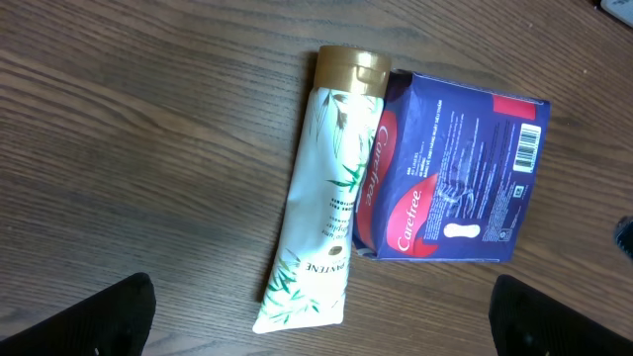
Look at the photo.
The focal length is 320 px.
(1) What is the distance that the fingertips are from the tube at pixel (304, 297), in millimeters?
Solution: approx 144 mm
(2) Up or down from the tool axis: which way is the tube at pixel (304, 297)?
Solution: Move down.
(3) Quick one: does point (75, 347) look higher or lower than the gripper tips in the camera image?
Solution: In the camera image, point (75, 347) appears lower than the gripper tips.
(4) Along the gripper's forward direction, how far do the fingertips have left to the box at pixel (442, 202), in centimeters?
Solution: The box at pixel (442, 202): 11.1 cm.
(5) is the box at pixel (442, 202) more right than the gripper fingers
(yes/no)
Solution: yes
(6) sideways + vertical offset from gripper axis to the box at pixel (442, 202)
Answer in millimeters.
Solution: Move 82 mm right and 34 mm down.
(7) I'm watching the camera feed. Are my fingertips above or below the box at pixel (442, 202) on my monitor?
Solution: In the photo, the fingertips are below the box at pixel (442, 202).
